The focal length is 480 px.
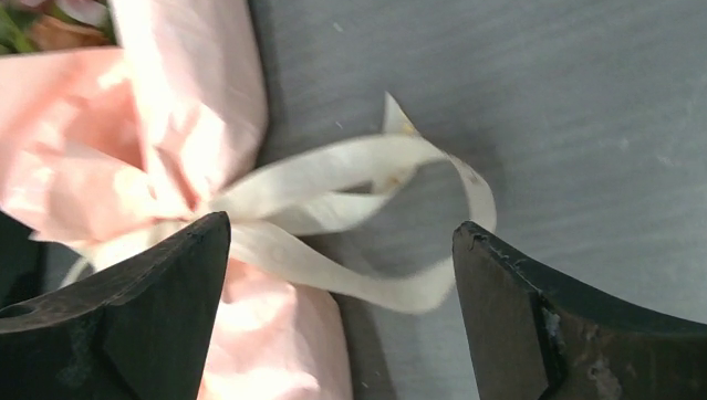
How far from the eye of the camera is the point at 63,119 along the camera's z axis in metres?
0.263

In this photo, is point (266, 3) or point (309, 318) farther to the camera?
point (266, 3)

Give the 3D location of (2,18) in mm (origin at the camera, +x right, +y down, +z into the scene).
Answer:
(-196, -101, 257)

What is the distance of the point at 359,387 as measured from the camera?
286 millimetres

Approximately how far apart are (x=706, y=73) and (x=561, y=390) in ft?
0.631

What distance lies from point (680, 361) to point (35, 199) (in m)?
0.286

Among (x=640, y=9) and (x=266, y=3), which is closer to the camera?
(x=640, y=9)

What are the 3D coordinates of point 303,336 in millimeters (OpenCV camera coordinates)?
(-24, 66, 235)

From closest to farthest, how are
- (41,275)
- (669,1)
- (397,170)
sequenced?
(669,1) < (397,170) < (41,275)

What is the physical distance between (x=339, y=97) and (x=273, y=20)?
71 mm

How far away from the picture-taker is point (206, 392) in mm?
239

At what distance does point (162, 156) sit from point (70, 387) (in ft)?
0.633

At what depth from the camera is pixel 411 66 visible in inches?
10.30

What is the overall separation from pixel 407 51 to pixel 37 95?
20.4 cm

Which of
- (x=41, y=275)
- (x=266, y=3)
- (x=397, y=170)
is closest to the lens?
(x=397, y=170)

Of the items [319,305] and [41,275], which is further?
[41,275]

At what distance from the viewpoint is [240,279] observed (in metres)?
0.243

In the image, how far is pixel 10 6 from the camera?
269 millimetres

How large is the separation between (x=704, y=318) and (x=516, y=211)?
9.0 centimetres

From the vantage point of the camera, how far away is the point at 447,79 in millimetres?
253

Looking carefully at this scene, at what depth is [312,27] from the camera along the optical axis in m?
0.288

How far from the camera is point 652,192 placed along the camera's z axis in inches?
8.46

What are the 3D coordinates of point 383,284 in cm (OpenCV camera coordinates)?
(1.7, 4.8, 27.5)
